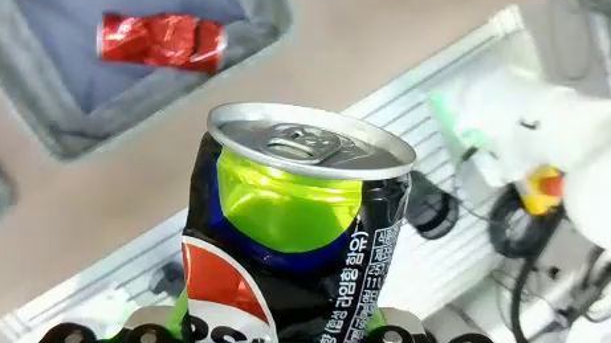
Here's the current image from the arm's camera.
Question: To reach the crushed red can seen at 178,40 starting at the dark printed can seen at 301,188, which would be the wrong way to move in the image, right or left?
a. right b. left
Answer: a.

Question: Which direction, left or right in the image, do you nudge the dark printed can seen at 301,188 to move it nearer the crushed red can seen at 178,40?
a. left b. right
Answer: a.

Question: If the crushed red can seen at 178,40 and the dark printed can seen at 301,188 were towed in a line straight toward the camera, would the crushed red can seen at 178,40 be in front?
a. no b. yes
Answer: a.

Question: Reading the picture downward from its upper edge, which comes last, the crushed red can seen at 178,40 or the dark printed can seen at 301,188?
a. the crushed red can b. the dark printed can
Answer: b.

